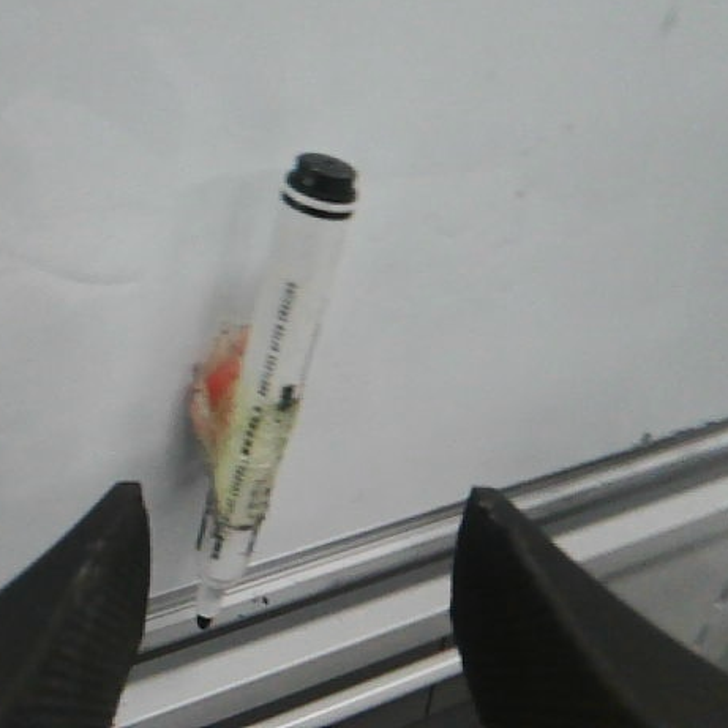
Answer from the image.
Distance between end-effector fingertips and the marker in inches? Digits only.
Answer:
2.7
